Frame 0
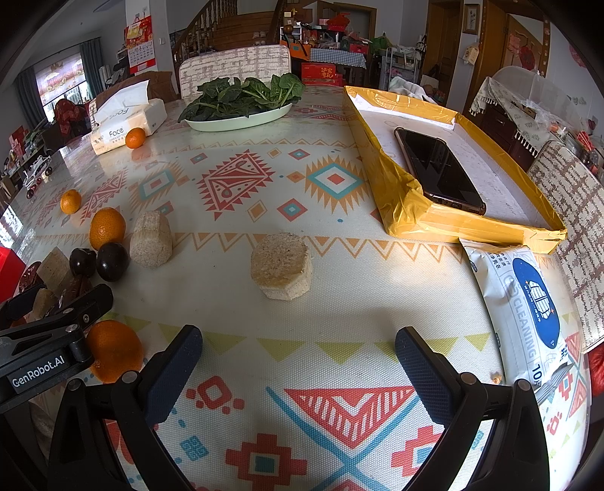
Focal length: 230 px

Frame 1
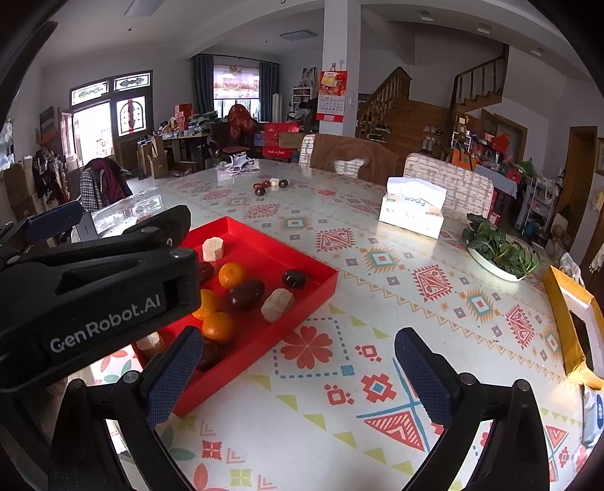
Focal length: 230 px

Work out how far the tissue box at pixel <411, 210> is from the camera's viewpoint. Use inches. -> Somewhere near 16.9 in.
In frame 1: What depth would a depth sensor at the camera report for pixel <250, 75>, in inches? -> Approximately 195.1 in.
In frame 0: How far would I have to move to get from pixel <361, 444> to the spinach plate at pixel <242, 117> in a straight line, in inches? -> Roughly 13.2 in in a straight line.
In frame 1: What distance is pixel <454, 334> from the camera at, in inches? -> It's roughly 9.2 in from the lens.
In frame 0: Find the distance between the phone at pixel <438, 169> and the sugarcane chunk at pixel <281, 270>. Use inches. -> They're about 7.9 in apart.
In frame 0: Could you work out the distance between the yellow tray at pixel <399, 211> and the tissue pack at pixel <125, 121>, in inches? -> 17.0 in
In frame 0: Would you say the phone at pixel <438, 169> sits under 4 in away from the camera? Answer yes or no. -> No.
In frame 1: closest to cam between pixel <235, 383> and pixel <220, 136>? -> The closer one is pixel <235, 383>.
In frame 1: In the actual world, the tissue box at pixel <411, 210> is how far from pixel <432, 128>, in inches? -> It's about 149.1 in.
